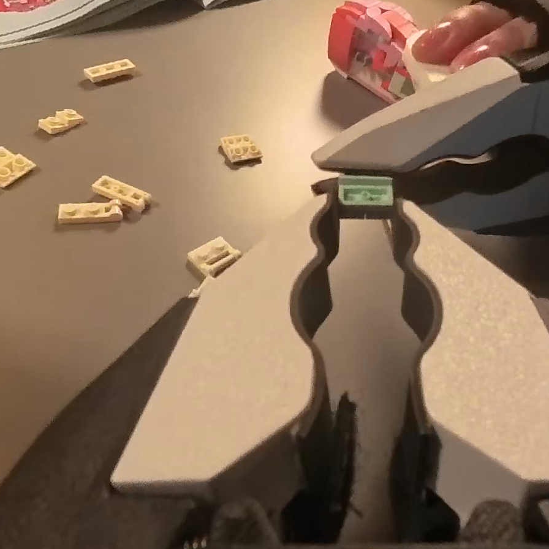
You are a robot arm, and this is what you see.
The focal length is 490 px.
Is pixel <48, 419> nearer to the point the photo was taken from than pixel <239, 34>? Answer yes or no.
yes

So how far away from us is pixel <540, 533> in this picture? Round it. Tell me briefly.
Somewhere near 2 inches.

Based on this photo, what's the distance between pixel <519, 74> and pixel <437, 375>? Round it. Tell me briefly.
Looks like 4 inches.

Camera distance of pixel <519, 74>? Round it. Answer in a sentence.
Pixel <519, 74> sits about 5 inches away.

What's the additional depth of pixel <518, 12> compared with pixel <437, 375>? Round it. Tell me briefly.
3 inches, approximately.

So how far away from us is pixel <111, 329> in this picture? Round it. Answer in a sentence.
I'd say 7 inches.

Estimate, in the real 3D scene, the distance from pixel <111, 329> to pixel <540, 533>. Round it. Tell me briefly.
roughly 6 inches

